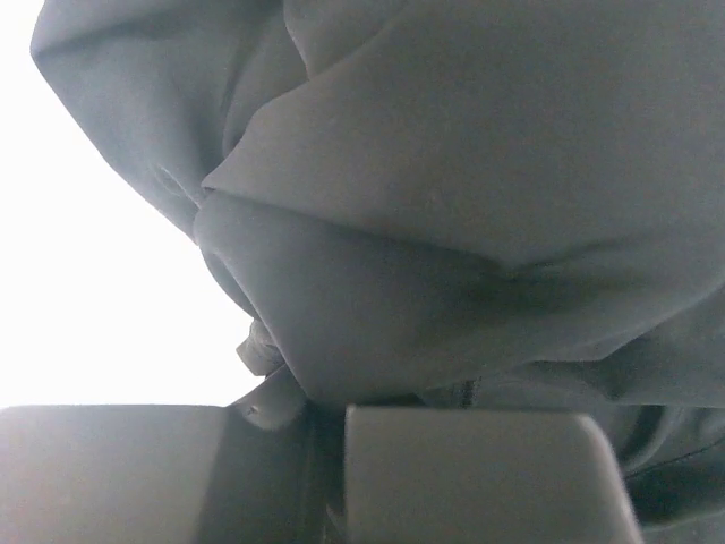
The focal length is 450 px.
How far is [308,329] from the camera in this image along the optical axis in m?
0.083

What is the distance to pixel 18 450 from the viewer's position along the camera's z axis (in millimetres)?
32

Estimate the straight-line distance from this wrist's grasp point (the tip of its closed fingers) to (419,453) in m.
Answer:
0.118

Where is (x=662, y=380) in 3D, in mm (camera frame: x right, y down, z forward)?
(82, 29, 121)

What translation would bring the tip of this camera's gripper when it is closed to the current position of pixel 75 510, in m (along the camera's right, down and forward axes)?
(-0.013, -0.001, -0.120)

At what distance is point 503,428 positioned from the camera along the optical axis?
3.3 centimetres

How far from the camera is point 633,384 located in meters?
0.121

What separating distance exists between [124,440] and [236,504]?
0.45 inches

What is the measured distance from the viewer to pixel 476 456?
32 mm

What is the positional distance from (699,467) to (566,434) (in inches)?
6.40

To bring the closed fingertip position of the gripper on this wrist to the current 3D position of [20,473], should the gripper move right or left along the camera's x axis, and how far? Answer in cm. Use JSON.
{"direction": "left", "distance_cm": 1.8}

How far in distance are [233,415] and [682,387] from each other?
0.131 metres

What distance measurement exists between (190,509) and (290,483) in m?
0.026

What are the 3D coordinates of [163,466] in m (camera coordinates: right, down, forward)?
(-0.014, 0.013, 0.031)

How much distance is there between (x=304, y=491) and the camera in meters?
0.058

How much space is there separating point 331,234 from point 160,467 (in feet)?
0.195

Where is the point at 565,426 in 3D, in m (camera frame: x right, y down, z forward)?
(0.015, 0.011, 0.033)

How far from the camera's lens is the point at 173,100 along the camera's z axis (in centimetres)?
11.6

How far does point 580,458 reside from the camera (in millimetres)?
32

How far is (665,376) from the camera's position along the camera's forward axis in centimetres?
12.1
